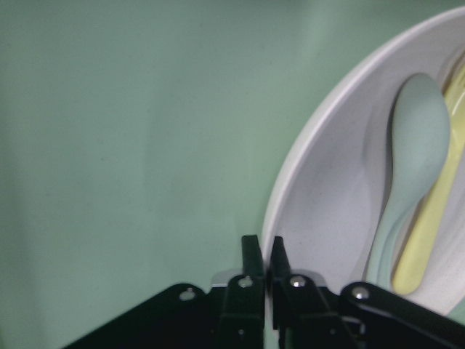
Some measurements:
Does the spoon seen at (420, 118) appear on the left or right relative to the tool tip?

right

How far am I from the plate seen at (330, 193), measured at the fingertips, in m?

0.047 m

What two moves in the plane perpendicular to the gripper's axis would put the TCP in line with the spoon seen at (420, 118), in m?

0.078 m right / 0.063 m up

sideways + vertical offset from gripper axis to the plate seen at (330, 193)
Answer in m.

0.034 m right / 0.025 m up

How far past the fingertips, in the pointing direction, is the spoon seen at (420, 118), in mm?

24 mm

